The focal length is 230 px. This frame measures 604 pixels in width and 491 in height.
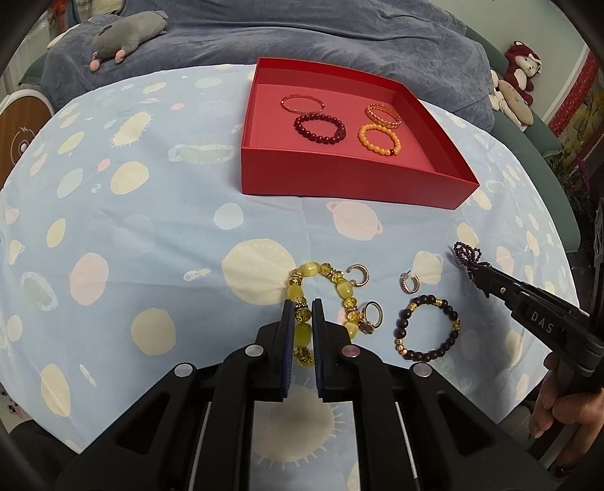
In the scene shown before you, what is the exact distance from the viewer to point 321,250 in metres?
0.176

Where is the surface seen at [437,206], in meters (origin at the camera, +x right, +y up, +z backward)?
(0.148, 0.043, -0.223)

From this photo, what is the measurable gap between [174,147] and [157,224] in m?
0.095

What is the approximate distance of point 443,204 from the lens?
220mm

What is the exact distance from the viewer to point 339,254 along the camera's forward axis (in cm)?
17.7

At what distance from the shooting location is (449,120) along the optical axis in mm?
387

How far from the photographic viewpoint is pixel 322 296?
160mm

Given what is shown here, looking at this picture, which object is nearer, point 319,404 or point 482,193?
point 319,404

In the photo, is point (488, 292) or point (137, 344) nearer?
point (137, 344)

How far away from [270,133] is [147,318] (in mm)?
214

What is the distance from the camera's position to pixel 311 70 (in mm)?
280

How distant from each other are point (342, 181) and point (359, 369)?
5.89 inches

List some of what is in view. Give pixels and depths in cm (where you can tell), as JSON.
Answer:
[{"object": "grey plush mouse", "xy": [125, 34]}, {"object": "red box", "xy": [355, 183], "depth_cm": 18.5}, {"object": "dark bead bracelet", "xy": [426, 326]}, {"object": "ring", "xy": [372, 313]}, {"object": "yellow bead bracelet", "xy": [324, 277]}]

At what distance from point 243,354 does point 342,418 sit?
0.329ft

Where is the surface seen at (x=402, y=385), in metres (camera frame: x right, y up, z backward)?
(0.033, -0.047, -0.062)

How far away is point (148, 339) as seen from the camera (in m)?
0.121

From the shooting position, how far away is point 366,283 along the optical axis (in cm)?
17.0

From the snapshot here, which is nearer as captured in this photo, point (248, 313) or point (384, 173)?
point (248, 313)
